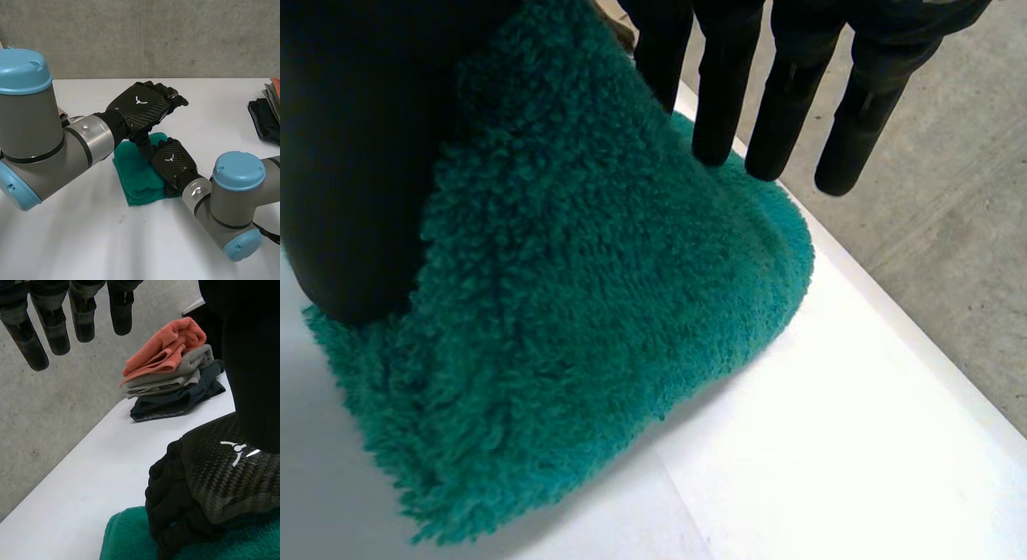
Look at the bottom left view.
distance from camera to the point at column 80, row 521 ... 39.0cm
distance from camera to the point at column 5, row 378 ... 61.8cm
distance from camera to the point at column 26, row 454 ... 63.0cm
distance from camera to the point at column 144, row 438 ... 53.9cm
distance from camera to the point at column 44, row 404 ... 69.7cm
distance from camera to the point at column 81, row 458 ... 63.9cm
